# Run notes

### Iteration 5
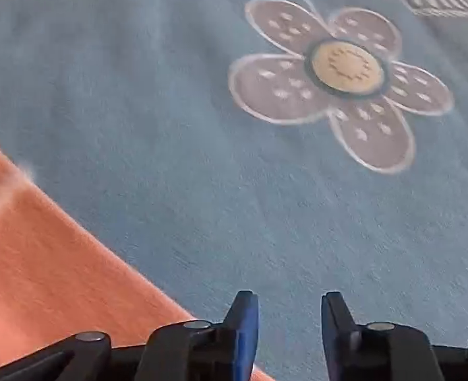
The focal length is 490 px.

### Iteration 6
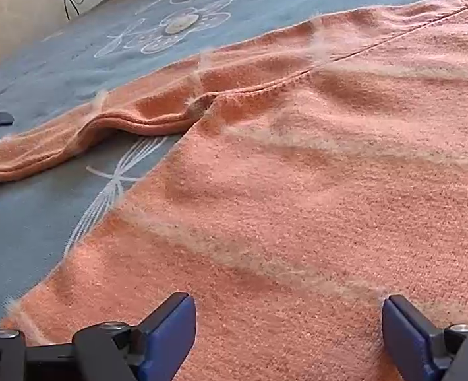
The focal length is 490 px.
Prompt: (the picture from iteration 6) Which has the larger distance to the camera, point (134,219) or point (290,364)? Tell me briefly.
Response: Point (134,219) is further.

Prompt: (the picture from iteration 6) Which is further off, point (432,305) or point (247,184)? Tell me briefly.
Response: I'd go with point (247,184).

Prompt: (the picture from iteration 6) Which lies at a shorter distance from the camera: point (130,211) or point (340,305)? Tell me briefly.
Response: Point (340,305) is closer to the camera.

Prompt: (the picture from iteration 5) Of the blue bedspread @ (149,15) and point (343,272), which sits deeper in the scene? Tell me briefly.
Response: The blue bedspread @ (149,15) is the farther one.

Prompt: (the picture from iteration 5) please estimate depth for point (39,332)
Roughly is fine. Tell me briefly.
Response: It's about 18 cm away.

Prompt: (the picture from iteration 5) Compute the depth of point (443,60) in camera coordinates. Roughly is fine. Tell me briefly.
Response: It's about 36 cm away.

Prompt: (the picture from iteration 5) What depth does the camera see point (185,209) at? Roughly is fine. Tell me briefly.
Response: Looks like 23 cm.

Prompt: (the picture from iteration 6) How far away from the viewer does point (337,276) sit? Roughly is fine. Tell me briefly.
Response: Looks like 19 cm.

